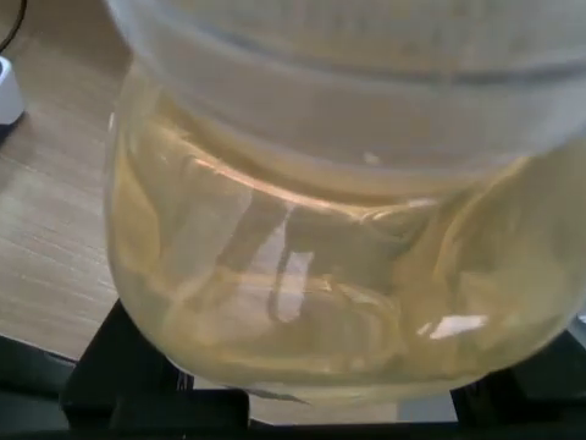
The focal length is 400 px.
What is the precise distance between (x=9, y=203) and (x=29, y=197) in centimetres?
1.7

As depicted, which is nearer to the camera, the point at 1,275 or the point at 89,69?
the point at 1,275

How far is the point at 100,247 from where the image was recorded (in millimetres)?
361

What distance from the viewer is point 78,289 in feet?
1.127

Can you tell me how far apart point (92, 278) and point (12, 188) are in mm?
106

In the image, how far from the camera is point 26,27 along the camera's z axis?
0.393m

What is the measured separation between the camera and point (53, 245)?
344 millimetres

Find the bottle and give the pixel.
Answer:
(359, 245)

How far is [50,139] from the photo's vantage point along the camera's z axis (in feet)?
1.218

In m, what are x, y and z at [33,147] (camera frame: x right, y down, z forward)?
(-0.244, -0.069, 0.361)

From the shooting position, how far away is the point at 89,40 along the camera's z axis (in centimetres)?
42.3

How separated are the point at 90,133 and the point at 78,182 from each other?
55 mm

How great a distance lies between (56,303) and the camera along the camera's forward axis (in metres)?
0.332

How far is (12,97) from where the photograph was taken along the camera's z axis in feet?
1.083

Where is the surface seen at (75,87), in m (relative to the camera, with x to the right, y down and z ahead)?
(-0.225, -0.137, 0.399)

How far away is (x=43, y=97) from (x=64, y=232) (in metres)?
0.142
